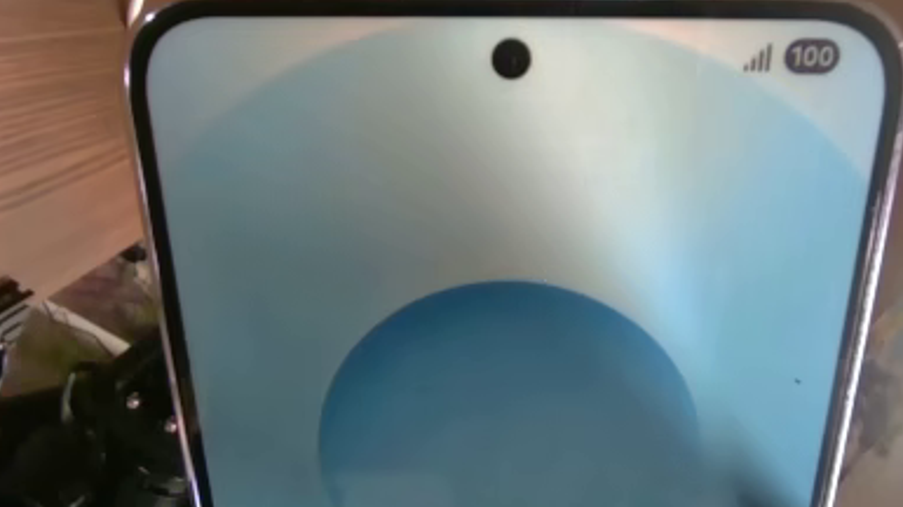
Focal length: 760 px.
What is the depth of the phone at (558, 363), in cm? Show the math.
Real size ≈ 7.0 cm
Edge pixels: (172, 363), (857, 363)
Size in pixels = 857 - 172 = 685 px
Depth = focal length * real size / size in pixels = 760 * 7.0 / 685 = 7.8 cm
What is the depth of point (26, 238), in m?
0.567
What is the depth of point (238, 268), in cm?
7.4
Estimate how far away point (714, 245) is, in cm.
7.3
